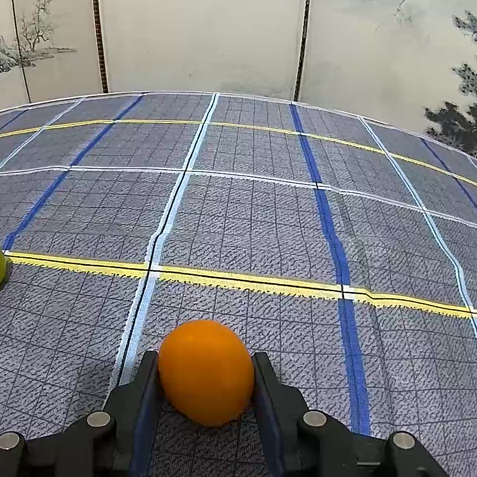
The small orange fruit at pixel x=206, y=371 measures 33 mm across.
